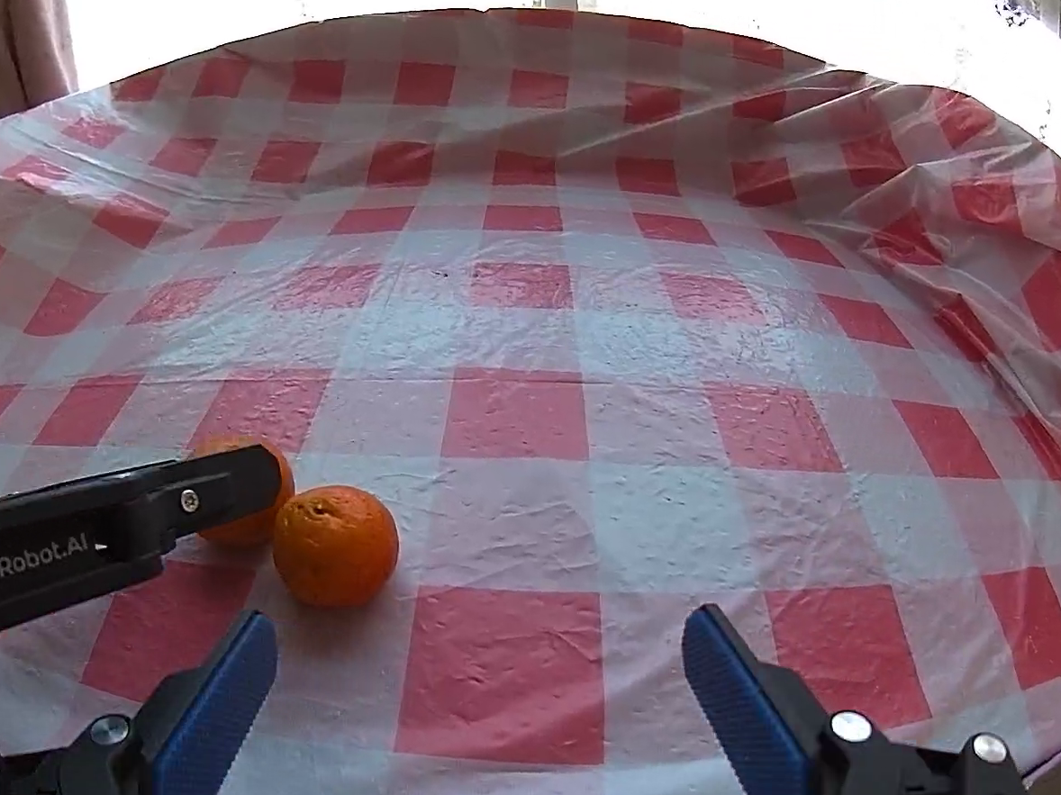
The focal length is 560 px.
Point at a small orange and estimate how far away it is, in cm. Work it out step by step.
Position in the image: (336, 542)
Edge pixels: (274, 546), (398, 546)
Size in the image = 398 - 274 = 124 px
Actual size ~ 3.6 cm
Depth = focal length * actual size / size in the image = 560 * 3.6 / 124 = 16.3 cm
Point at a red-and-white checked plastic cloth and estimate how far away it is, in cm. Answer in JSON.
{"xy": [656, 319], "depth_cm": 27.8}
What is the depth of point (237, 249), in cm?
36.9
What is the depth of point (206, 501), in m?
0.129
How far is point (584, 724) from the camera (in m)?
0.139
